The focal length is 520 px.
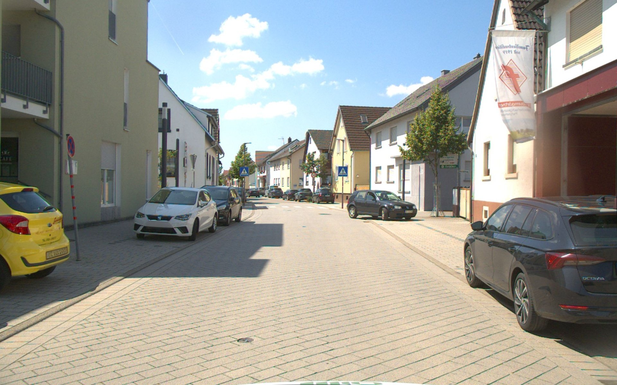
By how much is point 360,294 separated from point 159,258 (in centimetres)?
546

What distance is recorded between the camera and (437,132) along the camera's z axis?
1107 inches

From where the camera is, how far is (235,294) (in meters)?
7.45

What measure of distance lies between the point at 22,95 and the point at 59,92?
183 centimetres

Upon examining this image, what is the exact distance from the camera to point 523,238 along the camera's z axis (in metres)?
6.35

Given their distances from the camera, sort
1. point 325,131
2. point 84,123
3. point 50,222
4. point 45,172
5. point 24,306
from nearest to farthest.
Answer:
point 24,306 < point 50,222 < point 45,172 < point 84,123 < point 325,131

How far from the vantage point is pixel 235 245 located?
45.3ft

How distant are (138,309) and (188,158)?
3112 cm

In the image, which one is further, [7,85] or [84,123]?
[84,123]

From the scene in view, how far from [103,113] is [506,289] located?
52.2 ft

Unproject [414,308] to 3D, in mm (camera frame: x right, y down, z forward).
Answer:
(1329, 1504, 6864)

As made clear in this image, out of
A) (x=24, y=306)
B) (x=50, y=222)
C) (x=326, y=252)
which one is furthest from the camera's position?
(x=326, y=252)

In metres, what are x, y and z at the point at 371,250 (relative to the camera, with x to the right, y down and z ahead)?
(1.49, 1.49, 13.24)

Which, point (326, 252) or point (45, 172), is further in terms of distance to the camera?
point (45, 172)

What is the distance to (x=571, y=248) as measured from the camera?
5205mm

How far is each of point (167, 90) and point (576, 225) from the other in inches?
1368

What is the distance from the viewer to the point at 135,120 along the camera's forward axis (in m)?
21.7

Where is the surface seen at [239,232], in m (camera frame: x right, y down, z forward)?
(-2.56, 1.41, 17.92)

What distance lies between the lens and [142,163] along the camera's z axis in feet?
74.4

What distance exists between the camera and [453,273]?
9.98m

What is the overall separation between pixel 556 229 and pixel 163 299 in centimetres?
503

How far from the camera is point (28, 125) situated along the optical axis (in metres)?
15.2
